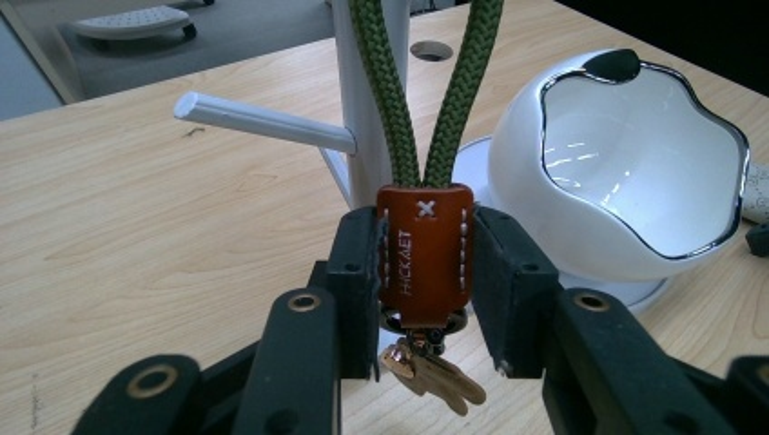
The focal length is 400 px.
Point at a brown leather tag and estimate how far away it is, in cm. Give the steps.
Pixel: (425, 254)
Edge pixels: (425, 189), (425, 327)
Apparent size = 327 - 189 = 138 px
True size ≈ 3.2 cm
Distance from the camera = focal length × true size / apparent size = 400 × 3.2 / 138 = 9.3 cm
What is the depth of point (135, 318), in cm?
22.7
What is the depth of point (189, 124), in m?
0.348
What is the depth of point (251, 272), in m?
0.250
